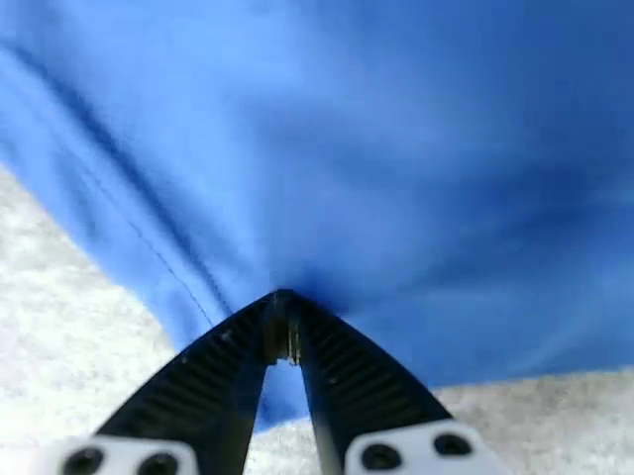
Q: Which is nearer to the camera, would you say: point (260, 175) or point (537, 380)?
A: point (260, 175)
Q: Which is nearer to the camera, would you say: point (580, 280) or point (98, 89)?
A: point (98, 89)
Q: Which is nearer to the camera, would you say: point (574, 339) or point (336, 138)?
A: point (336, 138)
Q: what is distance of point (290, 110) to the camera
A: 0.093 meters
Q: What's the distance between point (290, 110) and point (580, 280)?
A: 0.092 meters
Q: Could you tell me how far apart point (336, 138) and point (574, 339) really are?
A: 0.102 meters
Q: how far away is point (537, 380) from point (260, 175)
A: 0.125 meters
